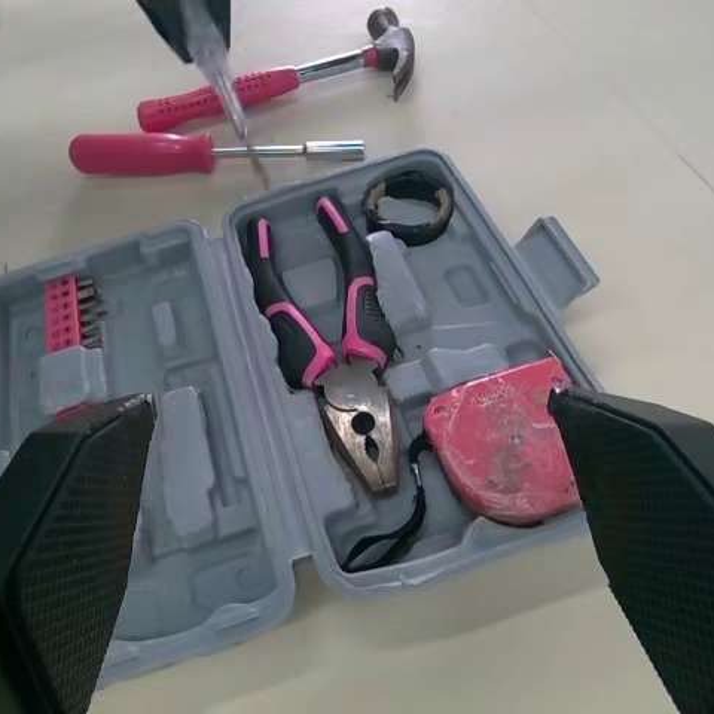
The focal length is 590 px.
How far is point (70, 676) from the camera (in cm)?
6.5
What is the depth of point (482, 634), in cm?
20.8
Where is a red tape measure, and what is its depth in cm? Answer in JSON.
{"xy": [503, 446], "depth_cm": 20.7}
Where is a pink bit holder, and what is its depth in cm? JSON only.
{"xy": [73, 314], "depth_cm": 27.4}
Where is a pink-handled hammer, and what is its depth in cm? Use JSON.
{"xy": [265, 84], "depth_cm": 37.4}
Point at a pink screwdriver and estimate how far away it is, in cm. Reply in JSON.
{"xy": [161, 153], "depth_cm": 34.5}
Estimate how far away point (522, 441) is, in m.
0.207
